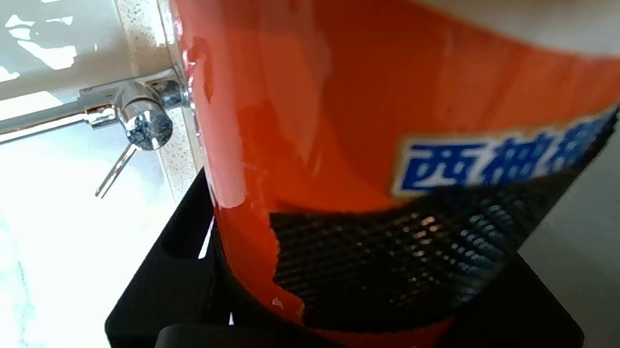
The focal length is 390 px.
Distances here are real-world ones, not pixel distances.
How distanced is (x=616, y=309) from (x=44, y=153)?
1.927 feet

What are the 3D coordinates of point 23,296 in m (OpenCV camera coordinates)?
(-0.418, 0.178, 0.549)

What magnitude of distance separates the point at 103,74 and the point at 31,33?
0.250ft

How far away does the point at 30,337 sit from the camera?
0.594 meters

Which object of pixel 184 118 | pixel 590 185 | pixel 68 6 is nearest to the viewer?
pixel 590 185

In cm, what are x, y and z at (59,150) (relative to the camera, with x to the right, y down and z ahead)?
(-30.8, -2.9, 46.2)

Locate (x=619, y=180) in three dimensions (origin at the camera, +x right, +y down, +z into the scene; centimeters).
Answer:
(21.3, 0.5, 28.2)

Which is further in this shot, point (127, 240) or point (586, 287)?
point (127, 240)

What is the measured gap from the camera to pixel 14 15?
360 millimetres

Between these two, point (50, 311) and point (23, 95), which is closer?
point (23, 95)

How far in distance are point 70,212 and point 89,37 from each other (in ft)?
0.807

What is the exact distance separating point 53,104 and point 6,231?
7.89 inches

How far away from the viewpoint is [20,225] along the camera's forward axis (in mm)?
490

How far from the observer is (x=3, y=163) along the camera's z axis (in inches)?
17.26

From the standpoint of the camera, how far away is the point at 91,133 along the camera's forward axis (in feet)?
1.538

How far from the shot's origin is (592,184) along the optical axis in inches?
11.78

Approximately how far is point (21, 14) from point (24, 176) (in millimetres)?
199

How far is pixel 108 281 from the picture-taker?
0.615m

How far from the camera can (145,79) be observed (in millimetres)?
415

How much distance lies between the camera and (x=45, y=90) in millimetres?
405

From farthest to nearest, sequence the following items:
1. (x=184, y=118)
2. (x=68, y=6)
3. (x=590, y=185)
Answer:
(x=184, y=118), (x=68, y=6), (x=590, y=185)

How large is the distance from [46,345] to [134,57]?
51.1 cm
